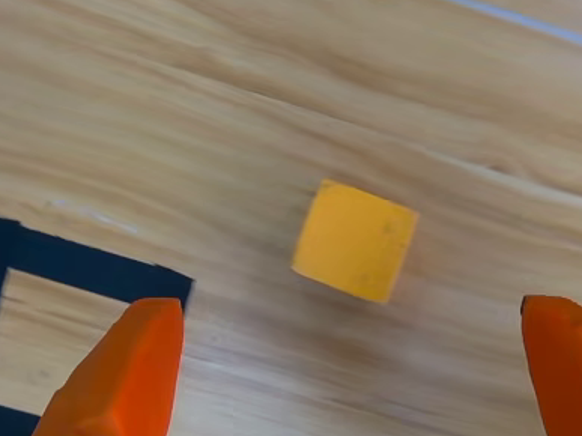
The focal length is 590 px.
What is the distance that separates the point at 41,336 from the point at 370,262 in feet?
0.513

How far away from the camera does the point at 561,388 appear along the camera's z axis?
11.8cm

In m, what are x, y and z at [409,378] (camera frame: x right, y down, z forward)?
(0.054, 0.073, 0.261)

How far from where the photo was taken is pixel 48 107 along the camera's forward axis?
278 millimetres

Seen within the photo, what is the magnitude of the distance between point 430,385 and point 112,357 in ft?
0.603

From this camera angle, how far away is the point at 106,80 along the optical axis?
277mm

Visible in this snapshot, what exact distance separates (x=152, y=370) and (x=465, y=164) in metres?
0.190

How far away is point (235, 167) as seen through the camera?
27.1 centimetres

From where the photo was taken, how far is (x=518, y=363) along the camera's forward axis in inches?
10.20

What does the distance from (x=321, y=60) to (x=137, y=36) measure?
3.25 inches

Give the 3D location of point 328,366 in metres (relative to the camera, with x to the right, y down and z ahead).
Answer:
(0.017, 0.068, 0.264)

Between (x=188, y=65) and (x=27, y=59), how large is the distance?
0.238ft

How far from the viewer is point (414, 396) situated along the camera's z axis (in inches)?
10.26

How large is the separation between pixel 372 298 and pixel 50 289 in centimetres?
14.9

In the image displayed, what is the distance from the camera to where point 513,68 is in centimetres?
26.7

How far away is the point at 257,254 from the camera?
0.881 feet

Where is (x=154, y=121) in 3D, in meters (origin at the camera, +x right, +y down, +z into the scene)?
(-0.061, -0.043, 0.275)

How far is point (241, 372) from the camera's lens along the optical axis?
0.266 meters
